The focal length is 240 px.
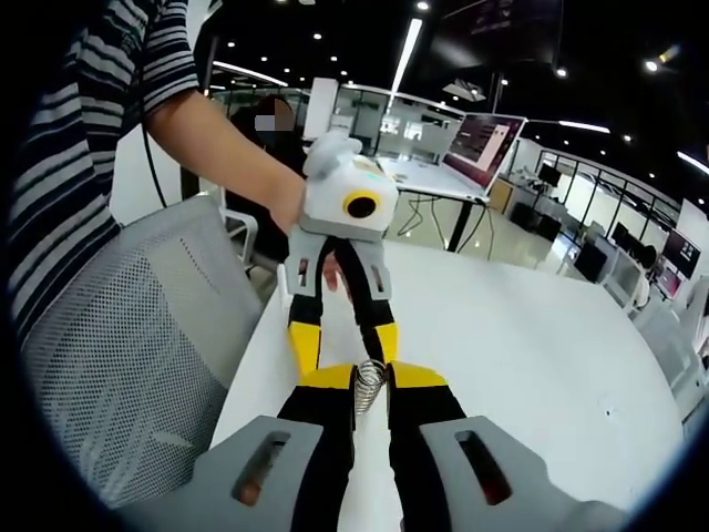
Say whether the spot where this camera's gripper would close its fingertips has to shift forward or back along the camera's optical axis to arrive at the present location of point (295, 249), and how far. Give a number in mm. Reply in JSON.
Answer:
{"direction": "forward", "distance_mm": 58}

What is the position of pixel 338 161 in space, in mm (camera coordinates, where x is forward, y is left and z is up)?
(167, 20, 78)

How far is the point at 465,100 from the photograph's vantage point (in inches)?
166.32

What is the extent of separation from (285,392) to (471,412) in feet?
0.703

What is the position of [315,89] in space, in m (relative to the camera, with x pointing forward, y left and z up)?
(4.363, 1.168, 4.103)

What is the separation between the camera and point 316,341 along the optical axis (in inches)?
6.09

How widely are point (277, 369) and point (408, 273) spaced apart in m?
0.305

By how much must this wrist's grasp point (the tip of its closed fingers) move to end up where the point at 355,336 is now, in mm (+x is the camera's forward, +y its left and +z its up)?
(173, 16, -35)

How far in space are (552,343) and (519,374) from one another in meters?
0.151

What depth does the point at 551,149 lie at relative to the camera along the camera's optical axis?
3.899 meters

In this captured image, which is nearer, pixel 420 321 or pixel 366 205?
pixel 366 205

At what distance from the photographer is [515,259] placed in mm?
2716

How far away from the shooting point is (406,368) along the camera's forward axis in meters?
0.101

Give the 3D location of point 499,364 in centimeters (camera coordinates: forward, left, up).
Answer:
(28.5, -20.0, -15.1)

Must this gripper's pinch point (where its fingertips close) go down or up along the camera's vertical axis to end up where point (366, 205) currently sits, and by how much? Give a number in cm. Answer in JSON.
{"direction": "up", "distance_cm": 10.5}

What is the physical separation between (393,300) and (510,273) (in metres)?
0.383

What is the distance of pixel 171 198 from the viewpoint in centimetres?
159.5

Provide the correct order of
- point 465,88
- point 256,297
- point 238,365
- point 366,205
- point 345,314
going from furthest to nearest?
1. point 465,88
2. point 345,314
3. point 256,297
4. point 238,365
5. point 366,205

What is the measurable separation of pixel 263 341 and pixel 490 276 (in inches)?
19.58

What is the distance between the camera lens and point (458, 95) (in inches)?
165.86

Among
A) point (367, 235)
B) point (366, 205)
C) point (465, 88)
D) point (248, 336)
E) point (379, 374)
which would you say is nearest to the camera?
point (379, 374)

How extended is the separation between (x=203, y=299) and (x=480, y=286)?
0.491 metres

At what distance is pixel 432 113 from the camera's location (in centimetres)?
449.1

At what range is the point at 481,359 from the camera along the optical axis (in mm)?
291

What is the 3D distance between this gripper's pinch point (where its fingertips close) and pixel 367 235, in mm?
119

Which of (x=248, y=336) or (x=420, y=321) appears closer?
(x=248, y=336)

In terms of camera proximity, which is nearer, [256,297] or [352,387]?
[352,387]
